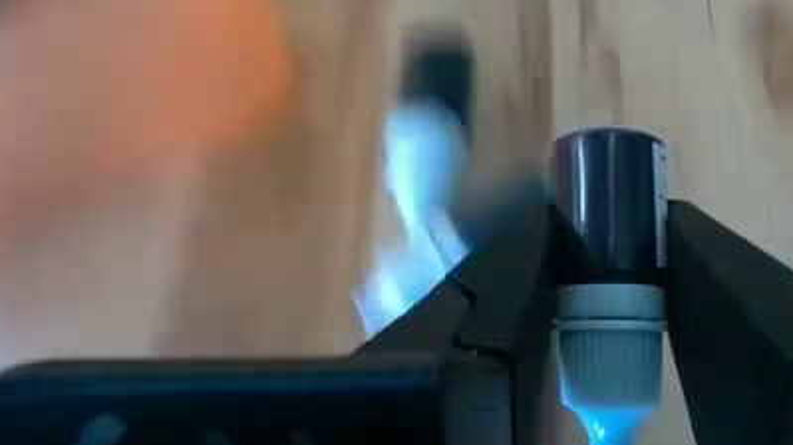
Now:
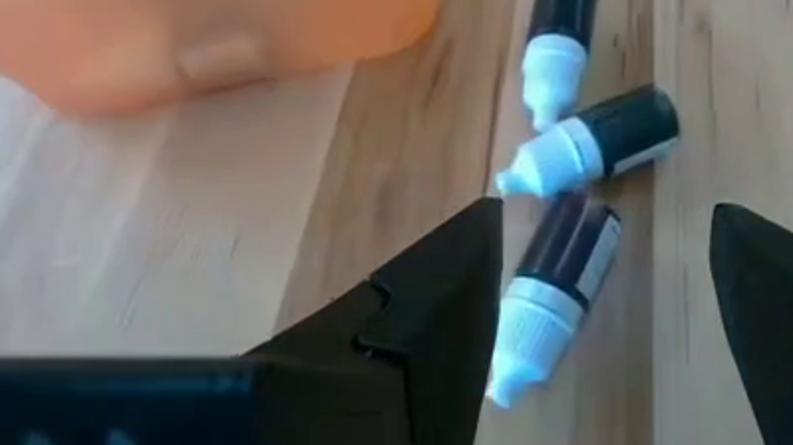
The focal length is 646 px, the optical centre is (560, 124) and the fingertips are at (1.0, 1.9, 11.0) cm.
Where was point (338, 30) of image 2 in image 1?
[172, 125]
